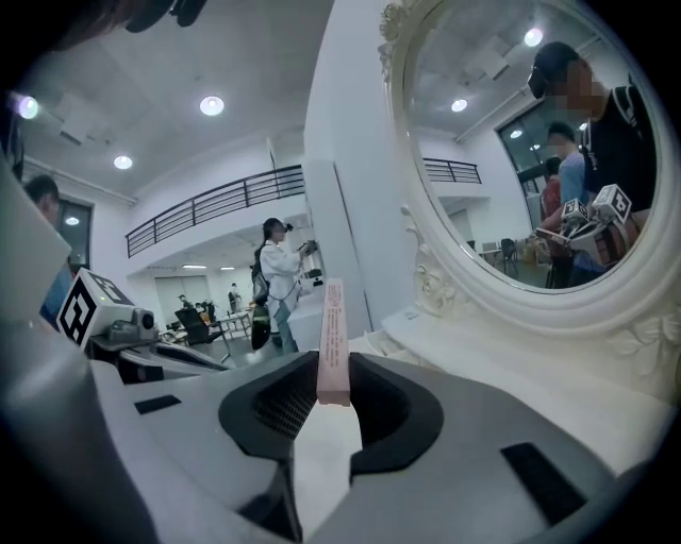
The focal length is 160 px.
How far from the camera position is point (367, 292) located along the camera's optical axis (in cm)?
111.9

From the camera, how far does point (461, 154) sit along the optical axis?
335.5cm

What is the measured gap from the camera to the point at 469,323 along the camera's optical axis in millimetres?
284

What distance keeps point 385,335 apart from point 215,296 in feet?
17.493

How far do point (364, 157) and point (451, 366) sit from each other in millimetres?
804

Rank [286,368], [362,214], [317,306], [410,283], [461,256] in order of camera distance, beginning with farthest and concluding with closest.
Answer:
[317,306] > [362,214] > [410,283] > [461,256] > [286,368]

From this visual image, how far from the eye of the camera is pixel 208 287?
410.7cm

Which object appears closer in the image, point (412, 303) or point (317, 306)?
point (412, 303)

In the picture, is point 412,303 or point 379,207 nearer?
point 412,303

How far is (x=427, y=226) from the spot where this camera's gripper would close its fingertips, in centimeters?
36.9

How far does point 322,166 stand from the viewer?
44.08 inches

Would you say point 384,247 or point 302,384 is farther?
point 384,247

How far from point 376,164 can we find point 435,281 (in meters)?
0.494

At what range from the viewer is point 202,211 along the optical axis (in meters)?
3.043

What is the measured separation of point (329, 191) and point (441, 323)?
112.2 cm

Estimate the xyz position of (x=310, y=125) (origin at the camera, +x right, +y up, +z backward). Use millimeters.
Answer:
(-396, 1994, -1707)

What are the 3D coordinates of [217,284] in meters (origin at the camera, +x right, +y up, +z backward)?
(-3.670, -0.335, -4.169)

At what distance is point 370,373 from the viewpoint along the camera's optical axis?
0.079 meters

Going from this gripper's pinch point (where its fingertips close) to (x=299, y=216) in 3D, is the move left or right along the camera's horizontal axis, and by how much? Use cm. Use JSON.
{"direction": "left", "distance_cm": 90.2}

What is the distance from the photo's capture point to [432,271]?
0.379 meters

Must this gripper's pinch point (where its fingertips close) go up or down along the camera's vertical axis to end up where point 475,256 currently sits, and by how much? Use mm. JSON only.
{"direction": "up", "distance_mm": 87}

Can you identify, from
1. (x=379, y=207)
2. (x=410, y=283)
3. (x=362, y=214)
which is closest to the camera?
(x=410, y=283)

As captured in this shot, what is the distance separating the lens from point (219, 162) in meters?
3.078

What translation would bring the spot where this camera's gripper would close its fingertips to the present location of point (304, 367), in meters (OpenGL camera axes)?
(-0.014, -0.004, 0.018)

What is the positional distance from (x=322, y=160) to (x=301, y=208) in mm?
2483

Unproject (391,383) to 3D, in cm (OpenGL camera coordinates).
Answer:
(2.5, -5.3, -6.6)

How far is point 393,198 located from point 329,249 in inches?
27.27
